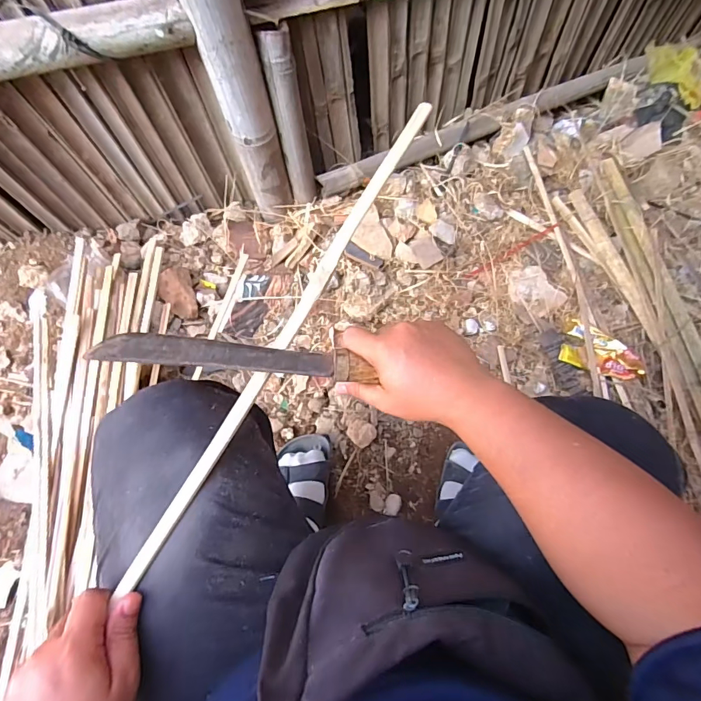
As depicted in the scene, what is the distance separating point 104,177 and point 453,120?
70.5 centimetres

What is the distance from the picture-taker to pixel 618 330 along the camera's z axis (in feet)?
2.695

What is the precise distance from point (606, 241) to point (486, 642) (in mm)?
829

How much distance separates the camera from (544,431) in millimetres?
320

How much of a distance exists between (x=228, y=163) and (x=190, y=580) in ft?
2.376

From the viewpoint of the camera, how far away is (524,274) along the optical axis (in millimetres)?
842

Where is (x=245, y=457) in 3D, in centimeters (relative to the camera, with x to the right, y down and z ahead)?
(-10.3, 10.5, 42.2)

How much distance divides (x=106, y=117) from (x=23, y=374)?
1.501 feet

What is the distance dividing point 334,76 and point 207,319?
0.492 metres

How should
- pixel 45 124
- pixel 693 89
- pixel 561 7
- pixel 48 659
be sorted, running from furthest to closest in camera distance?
pixel 693 89
pixel 561 7
pixel 45 124
pixel 48 659

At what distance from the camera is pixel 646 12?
90.3 centimetres

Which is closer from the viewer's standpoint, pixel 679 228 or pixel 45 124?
pixel 45 124

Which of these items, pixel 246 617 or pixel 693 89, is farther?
pixel 693 89

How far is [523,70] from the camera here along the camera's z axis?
2.907 feet

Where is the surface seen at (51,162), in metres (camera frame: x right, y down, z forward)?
(-0.494, -0.312, 0.711)

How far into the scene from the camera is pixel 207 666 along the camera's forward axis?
0.352 metres

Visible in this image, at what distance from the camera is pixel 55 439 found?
700 millimetres

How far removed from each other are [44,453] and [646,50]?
1.545 meters

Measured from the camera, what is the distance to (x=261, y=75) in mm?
642

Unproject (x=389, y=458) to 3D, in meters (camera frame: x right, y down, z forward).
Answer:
(0.073, 0.199, 0.781)

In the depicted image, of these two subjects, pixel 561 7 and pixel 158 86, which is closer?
pixel 158 86

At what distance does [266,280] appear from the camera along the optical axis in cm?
84.3

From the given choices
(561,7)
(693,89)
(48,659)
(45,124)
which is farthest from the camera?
(693,89)
